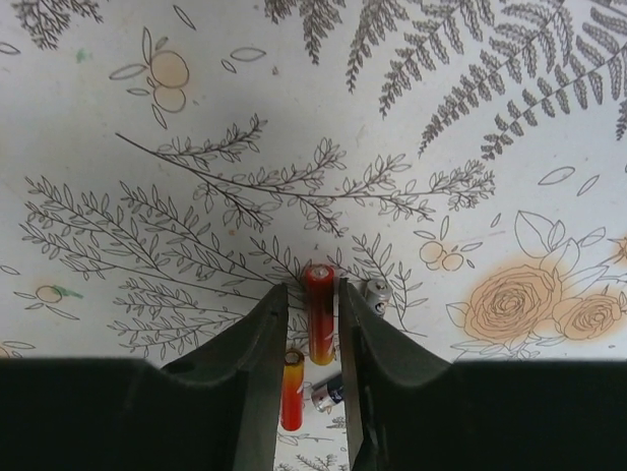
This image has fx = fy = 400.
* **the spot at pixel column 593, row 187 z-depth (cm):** 14.0
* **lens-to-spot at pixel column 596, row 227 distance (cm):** 14.8
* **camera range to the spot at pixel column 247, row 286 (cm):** 14.9
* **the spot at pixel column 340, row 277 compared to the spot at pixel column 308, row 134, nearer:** spot at pixel column 308, row 134
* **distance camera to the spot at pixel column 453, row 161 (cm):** 13.0
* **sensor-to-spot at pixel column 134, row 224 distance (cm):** 13.3
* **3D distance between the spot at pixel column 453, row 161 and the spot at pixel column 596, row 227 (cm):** 6.7
